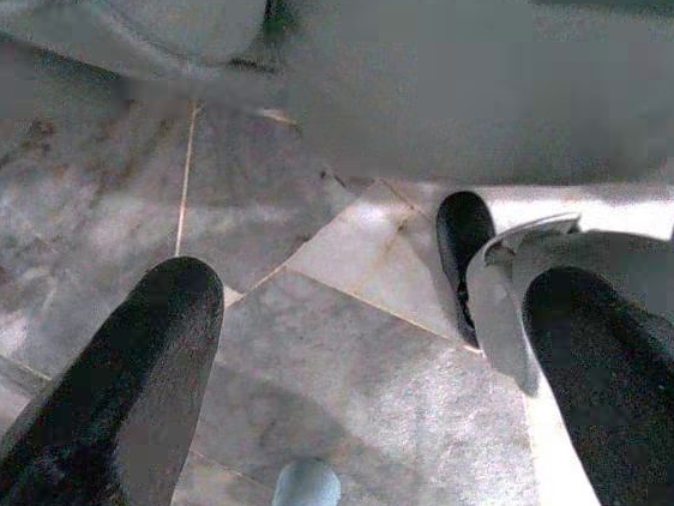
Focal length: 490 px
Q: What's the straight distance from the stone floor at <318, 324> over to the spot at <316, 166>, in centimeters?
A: That's roughly 20.5 cm.
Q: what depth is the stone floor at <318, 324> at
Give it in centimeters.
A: Close to 64.4 cm.
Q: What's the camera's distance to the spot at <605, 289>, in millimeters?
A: Looks like 86 mm.
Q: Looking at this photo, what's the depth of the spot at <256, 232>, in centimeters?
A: It's roughly 64.2 cm from the lens.
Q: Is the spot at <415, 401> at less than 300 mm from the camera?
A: No.
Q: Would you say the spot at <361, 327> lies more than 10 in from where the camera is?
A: Yes.
